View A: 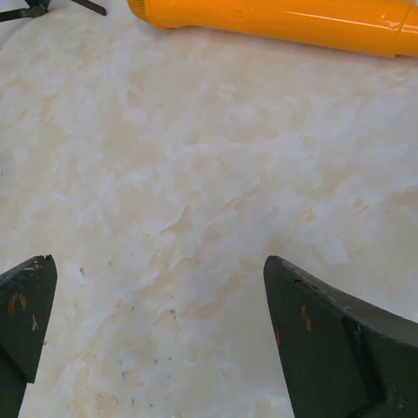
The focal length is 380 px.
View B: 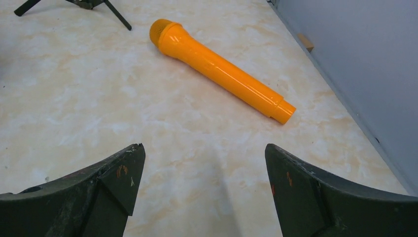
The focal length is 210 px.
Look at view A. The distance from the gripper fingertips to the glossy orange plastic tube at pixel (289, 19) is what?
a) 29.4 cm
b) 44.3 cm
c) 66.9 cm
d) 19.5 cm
d
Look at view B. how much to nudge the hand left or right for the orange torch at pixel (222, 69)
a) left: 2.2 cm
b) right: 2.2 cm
b
